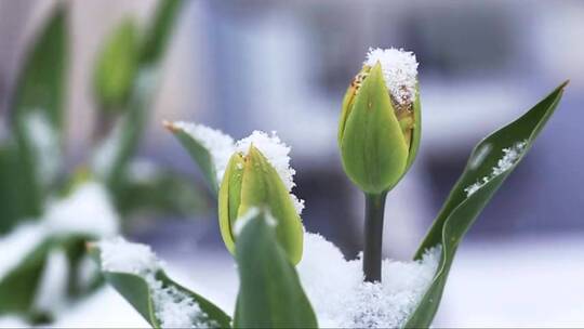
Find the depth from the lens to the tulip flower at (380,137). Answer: Depth: 61.3 centimetres.
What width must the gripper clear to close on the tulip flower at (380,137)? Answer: About 4.0 centimetres, judging by the image.
